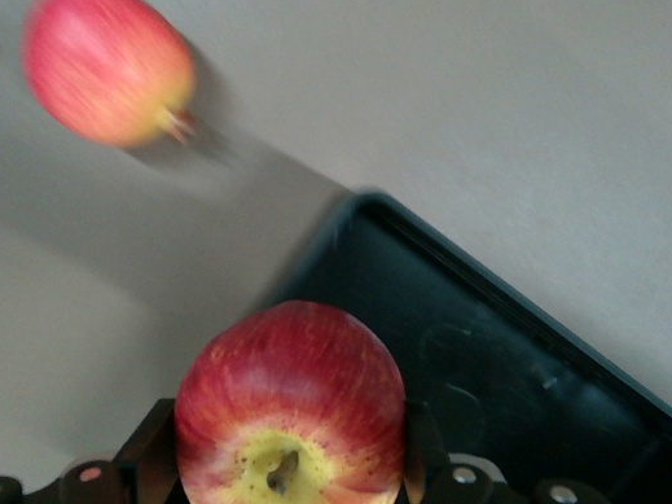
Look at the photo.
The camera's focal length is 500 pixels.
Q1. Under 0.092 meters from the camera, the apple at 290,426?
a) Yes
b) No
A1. b) No

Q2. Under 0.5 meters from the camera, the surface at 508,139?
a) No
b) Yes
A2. b) Yes

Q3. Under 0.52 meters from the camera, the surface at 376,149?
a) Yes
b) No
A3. a) Yes

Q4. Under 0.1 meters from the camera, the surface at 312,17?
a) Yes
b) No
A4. b) No

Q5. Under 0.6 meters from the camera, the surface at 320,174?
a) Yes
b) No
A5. a) Yes

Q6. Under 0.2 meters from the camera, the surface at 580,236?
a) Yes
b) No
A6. b) No

